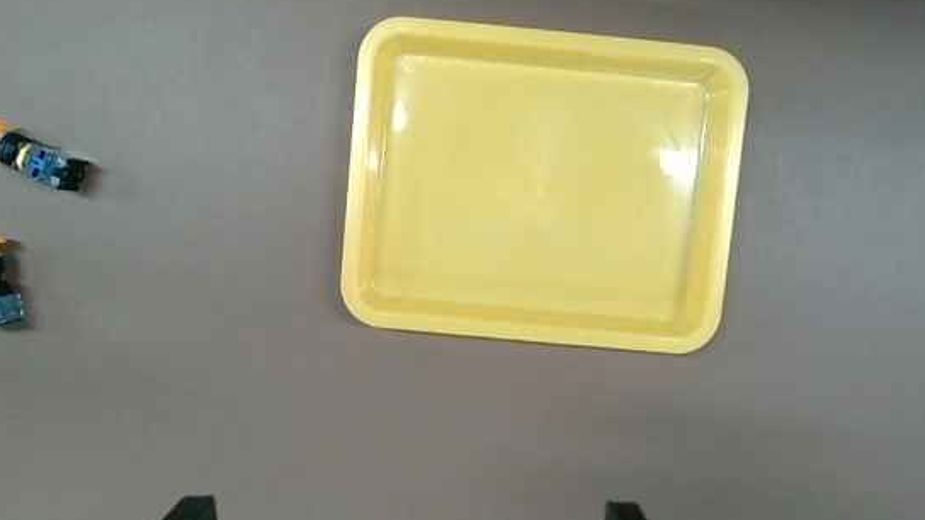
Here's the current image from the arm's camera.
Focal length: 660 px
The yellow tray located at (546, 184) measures 34 cm across.
